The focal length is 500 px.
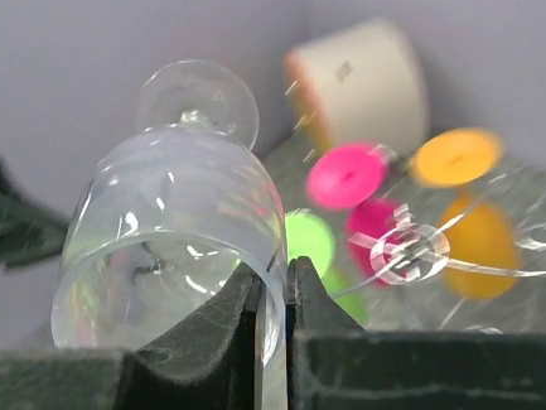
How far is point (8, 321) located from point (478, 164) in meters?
0.786

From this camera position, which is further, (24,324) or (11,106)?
(24,324)

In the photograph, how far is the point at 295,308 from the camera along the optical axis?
10.2cm

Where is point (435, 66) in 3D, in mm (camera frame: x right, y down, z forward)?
(283, -241, 845)

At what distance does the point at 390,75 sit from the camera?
76.8 cm

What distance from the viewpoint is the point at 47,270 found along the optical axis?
2.830 ft

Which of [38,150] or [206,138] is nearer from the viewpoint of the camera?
[206,138]

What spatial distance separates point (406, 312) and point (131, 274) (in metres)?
0.627

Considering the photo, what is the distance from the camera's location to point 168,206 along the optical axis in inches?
5.45

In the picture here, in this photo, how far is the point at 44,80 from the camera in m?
0.737

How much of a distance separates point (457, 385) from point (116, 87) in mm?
852

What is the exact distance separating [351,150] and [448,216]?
0.118m

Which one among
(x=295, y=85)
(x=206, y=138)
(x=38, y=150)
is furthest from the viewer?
(x=295, y=85)

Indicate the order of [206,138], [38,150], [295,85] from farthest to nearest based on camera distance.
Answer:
[295,85] → [38,150] → [206,138]

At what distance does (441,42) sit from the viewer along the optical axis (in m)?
0.799

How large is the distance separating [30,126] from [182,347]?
76.3cm

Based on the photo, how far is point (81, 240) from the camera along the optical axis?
0.134 meters

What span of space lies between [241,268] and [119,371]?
3.77 inches

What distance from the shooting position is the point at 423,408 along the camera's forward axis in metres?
0.031

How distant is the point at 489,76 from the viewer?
777mm

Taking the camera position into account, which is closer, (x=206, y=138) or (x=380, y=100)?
(x=206, y=138)

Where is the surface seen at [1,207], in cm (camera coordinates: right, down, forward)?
(-19.4, 0.2, 36.4)

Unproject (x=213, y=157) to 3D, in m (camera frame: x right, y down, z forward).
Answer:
(-0.019, -0.016, 0.163)
